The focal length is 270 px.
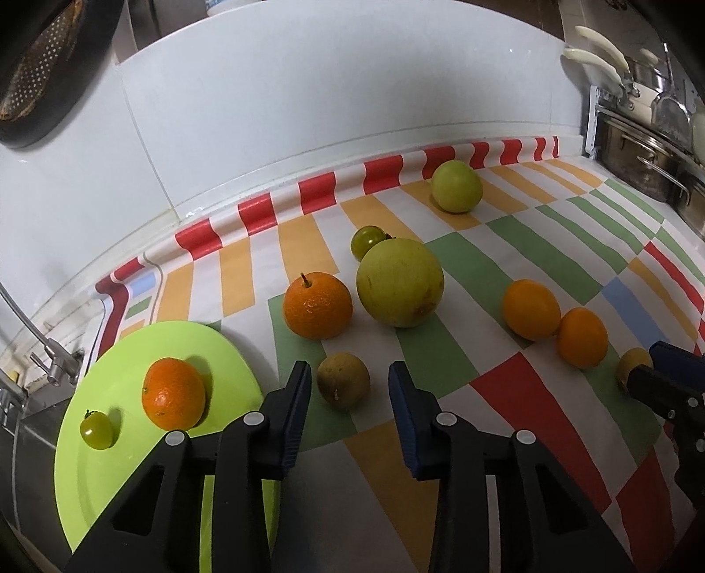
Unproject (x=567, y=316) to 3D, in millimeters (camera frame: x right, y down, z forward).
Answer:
(118, 9, 112)

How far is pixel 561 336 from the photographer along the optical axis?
4.42 inches

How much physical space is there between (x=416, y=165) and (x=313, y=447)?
28.8 centimetres

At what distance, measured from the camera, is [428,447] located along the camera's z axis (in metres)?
0.069

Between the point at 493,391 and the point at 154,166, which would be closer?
the point at 493,391

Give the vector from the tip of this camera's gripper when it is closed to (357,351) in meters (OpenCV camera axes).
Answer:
(0.005, -0.006, 0.022)

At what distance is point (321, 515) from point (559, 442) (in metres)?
0.119

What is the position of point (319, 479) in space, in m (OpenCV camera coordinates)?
(-0.014, 0.083, 0.105)

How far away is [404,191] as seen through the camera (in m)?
0.276

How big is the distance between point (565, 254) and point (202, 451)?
0.264 meters

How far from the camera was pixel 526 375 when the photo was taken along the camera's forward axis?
11.9 cm

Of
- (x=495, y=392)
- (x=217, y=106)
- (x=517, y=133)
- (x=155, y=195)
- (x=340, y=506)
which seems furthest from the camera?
(x=517, y=133)

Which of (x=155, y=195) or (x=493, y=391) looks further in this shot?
(x=155, y=195)

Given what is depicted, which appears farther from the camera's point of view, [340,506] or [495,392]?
[495,392]

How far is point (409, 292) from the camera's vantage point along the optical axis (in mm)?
131

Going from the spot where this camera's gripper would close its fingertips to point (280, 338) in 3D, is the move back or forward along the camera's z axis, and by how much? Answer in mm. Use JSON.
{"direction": "forward", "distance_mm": 38}

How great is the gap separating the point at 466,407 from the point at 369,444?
0.166 ft

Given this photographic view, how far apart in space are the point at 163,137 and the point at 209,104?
5.6 centimetres

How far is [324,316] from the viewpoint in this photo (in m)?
0.146

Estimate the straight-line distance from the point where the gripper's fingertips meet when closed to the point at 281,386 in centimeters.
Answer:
4.3

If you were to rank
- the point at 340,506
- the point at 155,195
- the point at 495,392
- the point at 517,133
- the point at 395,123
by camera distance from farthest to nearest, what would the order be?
the point at 517,133 > the point at 395,123 > the point at 155,195 > the point at 495,392 > the point at 340,506

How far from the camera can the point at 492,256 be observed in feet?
0.609

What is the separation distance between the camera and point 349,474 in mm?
105

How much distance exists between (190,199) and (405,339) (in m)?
0.254

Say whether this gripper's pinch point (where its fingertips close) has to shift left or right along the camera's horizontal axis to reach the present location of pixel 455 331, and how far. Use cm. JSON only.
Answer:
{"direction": "right", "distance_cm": 6.2}

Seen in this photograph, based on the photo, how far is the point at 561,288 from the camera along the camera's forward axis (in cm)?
15.2

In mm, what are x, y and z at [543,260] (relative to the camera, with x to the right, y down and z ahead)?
(154, -31, 173)
